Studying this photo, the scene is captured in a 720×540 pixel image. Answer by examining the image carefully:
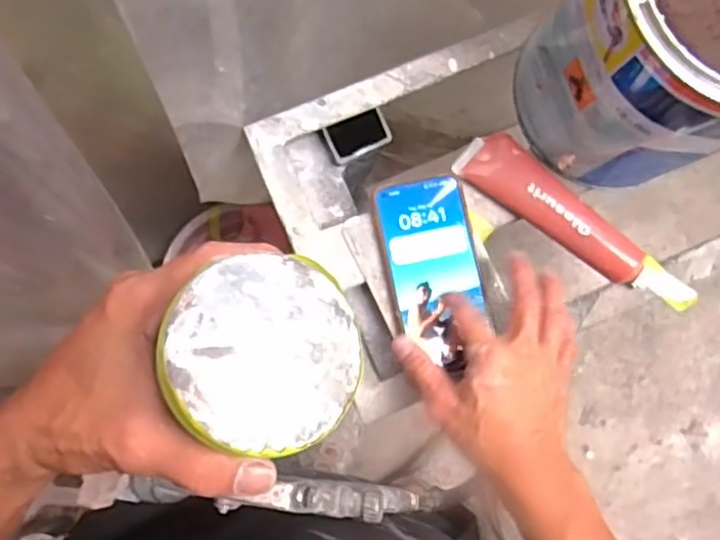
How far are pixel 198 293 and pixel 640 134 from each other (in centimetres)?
31.8

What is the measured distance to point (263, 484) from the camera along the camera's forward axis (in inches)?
10.56

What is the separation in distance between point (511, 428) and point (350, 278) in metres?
0.177

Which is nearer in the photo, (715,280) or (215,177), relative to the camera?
(215,177)

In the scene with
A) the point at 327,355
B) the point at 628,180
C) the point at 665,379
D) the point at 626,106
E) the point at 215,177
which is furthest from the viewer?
the point at 665,379

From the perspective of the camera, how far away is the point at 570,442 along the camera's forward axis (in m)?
1.355

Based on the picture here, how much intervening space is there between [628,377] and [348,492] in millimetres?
1151

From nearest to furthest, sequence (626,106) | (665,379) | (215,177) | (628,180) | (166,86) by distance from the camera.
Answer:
1. (166,86)
2. (626,106)
3. (628,180)
4. (215,177)
5. (665,379)

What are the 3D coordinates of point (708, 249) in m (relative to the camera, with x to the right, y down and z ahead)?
(0.290, -0.018, 0.560)

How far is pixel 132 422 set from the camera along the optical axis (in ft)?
0.885

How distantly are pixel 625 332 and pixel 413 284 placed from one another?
97.9cm

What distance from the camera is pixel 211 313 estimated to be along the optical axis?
0.253 m

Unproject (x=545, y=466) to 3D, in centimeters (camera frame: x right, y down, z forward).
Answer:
(11.9, 12.6, 43.0)

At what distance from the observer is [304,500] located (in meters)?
0.329

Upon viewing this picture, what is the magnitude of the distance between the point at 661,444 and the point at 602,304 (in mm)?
947

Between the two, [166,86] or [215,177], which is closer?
[166,86]

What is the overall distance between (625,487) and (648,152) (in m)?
1.046

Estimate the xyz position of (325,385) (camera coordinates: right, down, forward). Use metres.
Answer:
(-0.014, 0.046, 0.264)

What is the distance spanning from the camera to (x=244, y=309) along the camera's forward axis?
25.8 centimetres

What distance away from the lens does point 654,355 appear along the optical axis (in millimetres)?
1356

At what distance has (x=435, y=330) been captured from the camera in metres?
0.534

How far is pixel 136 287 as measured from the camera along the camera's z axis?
28.7 centimetres
